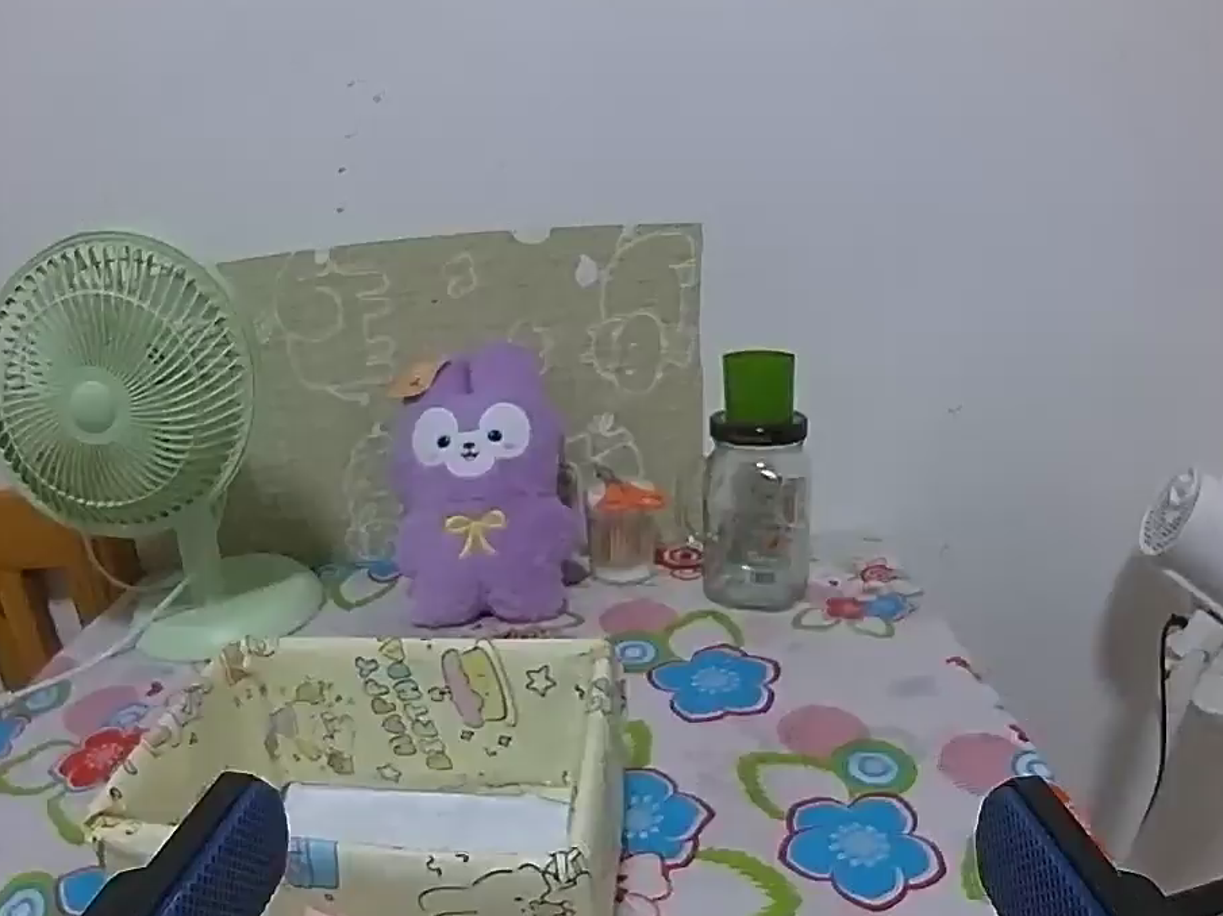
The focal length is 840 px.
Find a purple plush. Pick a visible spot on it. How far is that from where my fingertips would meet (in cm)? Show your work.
Where the fingertips would meet: at (637, 774), depth ≈ 12.9 cm
Purple plush: at (489, 530), depth ≈ 60.6 cm
Ahead = object depth − fingertip depth = 60.6 − 12.9 = 47.7 cm
Right of the fingertips ≈ -10.4 cm
Down from the fingertips ≈ -4.7 cm
Total distance = √(ahead² + right² + down²) = √(47.7² + (-10.4)² + (-4.7)²) = 49.0 cm
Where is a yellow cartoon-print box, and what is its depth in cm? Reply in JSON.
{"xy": [452, 774], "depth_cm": 40.7}
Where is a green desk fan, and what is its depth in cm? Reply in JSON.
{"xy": [114, 365], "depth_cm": 45.5}
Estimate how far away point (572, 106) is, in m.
0.616
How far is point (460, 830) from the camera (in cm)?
39.3
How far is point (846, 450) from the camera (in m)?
0.730
